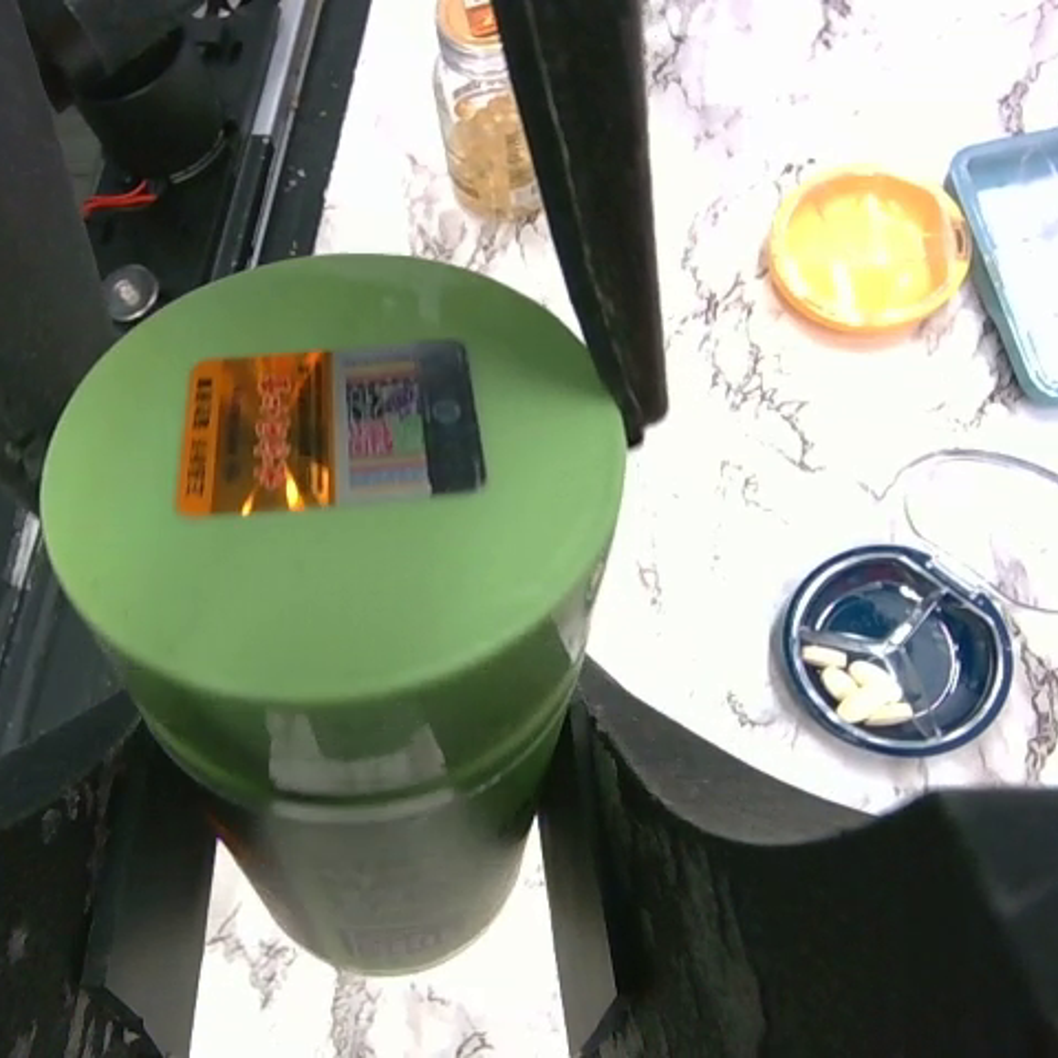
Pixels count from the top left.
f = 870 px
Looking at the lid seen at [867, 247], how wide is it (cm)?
Approximately 7.4 cm
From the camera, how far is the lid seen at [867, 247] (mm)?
Approximately 350 mm
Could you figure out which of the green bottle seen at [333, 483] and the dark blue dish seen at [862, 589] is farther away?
The dark blue dish
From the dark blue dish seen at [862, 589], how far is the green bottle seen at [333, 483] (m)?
Approximately 0.294 m
